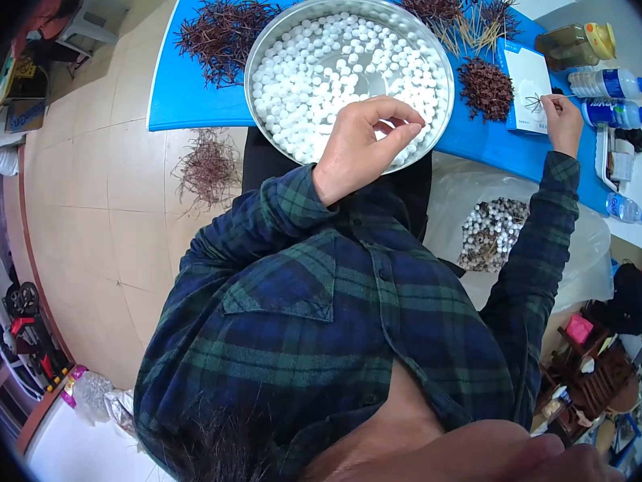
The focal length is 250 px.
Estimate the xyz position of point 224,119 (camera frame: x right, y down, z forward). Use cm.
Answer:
(-15.3, -18.7, 33.0)

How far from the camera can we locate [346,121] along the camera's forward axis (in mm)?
203

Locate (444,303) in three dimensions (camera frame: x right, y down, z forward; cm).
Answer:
(10.6, 5.4, 19.0)

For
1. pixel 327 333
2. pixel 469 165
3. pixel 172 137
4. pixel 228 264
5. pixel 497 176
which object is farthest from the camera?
pixel 172 137

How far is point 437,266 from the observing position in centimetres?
22.0

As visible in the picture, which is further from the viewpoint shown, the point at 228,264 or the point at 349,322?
the point at 228,264

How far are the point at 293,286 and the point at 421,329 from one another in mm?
109

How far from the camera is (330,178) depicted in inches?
8.74

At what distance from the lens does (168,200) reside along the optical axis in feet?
3.490

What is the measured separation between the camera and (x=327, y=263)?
200 millimetres

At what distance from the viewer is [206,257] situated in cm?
28.3

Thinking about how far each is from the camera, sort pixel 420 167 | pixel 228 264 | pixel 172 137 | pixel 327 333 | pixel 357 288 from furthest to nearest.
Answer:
pixel 172 137 → pixel 420 167 → pixel 228 264 → pixel 357 288 → pixel 327 333

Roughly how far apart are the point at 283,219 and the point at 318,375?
0.514ft

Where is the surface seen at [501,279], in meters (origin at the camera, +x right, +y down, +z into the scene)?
(0.290, 0.063, 0.317)

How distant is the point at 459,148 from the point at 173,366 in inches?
17.86

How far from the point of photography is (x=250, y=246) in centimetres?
27.4

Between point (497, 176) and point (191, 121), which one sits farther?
point (497, 176)

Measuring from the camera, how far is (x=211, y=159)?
0.976 meters

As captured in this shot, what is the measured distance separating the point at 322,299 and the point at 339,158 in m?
0.124

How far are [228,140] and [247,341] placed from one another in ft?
3.361

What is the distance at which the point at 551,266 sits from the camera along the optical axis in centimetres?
23.1

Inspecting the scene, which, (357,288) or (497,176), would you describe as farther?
(497,176)

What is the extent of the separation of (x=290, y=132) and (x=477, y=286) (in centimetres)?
57.0
